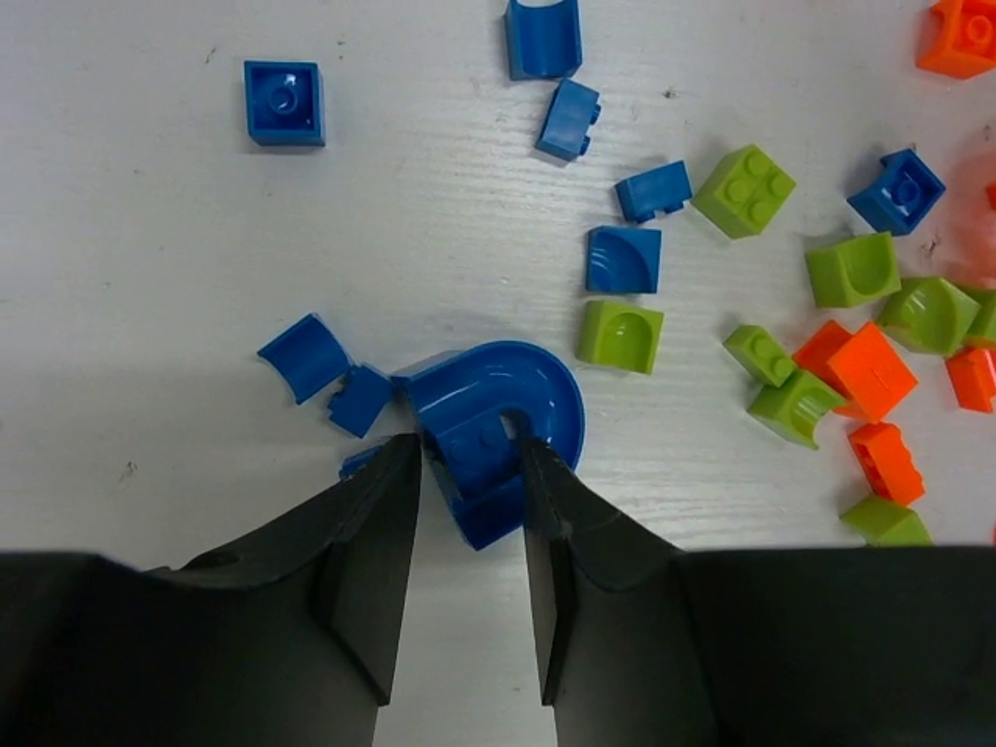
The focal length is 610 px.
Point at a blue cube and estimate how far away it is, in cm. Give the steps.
Pixel: (576, 109)
Edge pixels: (557, 157), (583, 86)
Size in the image = √((583 − 557)² + (157 − 86)²) = 76 px
Actual size ≈ 1.7 cm
Depth = focal length × actual size ÷ size in the image = 610 × 1.7 ÷ 76 = 13.6 cm
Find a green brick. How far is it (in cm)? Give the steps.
Pixel: (749, 187)
Edge pixels: (716, 168), (772, 218)
Size in the image = √((772 − 716)² + (218 − 168)²) = 75 px
Actual size ≈ 1.8 cm
Depth = focal length × actual size ÷ size in the image = 610 × 1.8 ÷ 75 = 14.6 cm
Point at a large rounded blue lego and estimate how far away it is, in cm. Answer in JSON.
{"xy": [489, 396], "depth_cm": 14.5}
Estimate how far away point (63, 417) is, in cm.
14.4
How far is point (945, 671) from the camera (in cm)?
3.0
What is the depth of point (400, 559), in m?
0.12
